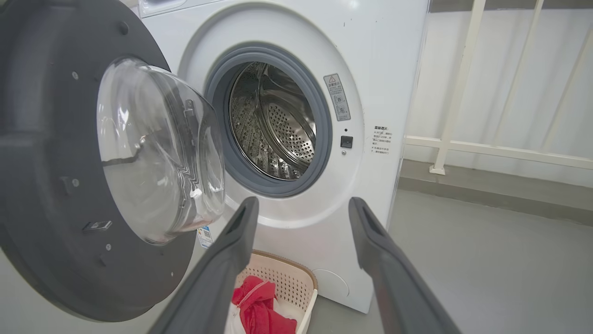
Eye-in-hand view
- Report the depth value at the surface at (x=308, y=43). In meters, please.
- 0.390 m
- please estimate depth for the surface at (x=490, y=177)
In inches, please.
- 45.5 in
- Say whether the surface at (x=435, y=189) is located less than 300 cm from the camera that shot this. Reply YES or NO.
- YES
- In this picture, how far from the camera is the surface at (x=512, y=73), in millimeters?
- 959 mm
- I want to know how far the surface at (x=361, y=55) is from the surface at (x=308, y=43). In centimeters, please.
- 9.8 cm
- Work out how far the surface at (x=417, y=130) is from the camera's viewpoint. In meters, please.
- 1.201 m
